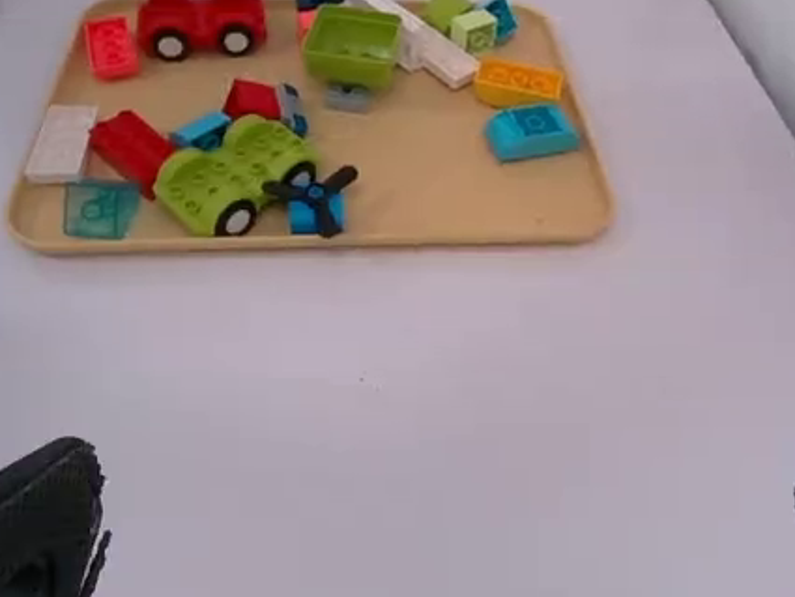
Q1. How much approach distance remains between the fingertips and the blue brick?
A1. 41.8 cm

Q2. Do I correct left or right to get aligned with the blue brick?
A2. right

